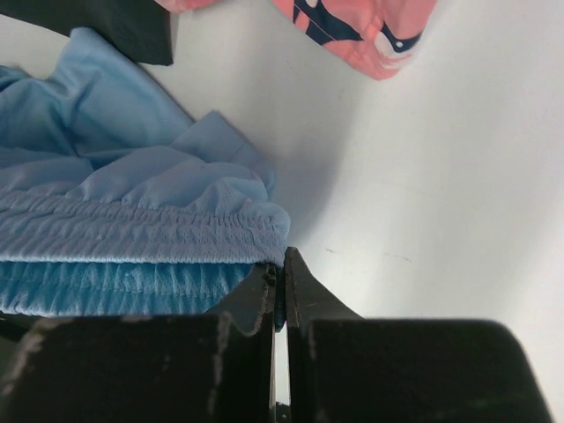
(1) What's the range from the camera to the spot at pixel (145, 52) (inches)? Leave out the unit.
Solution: 11.0
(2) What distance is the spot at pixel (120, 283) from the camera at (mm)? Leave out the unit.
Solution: 158
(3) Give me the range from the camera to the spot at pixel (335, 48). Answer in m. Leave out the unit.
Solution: 0.256
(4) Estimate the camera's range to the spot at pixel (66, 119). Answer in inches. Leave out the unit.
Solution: 11.9
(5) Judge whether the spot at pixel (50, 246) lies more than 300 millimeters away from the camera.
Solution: nope
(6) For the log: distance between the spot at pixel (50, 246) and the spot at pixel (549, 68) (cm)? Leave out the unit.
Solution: 32.3
